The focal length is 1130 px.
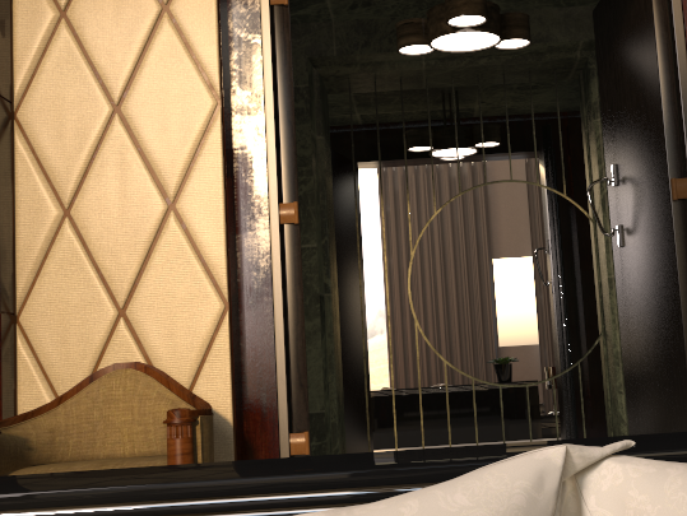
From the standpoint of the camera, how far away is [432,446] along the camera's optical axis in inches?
198

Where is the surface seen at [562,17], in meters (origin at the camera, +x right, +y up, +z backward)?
(0.96, 1.05, -4.85)

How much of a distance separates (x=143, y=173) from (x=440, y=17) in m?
1.36

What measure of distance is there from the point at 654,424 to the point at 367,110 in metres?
2.17

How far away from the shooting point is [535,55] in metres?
4.97

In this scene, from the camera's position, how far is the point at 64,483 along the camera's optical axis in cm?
102

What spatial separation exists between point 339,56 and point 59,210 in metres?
1.97

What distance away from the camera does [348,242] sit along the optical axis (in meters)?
5.14

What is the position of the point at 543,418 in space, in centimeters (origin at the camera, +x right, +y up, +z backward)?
(89, -71, -499)

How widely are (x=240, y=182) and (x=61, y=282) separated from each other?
1.90ft

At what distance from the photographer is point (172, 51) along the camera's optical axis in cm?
330

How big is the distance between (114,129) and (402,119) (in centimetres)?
212

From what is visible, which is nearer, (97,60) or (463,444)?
(97,60)

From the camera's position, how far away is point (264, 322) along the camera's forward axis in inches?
131

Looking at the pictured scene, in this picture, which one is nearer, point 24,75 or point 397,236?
point 24,75

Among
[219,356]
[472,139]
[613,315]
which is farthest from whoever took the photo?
[472,139]

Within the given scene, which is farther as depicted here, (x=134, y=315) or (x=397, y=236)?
(x=397, y=236)

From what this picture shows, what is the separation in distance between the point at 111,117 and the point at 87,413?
0.85 metres

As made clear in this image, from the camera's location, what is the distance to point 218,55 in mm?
3298

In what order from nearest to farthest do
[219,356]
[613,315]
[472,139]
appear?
[219,356] < [613,315] < [472,139]

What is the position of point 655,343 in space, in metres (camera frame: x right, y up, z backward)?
(1.00, -0.28, -3.58)

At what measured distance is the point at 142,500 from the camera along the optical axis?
947mm

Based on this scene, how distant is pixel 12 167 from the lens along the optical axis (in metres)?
3.30
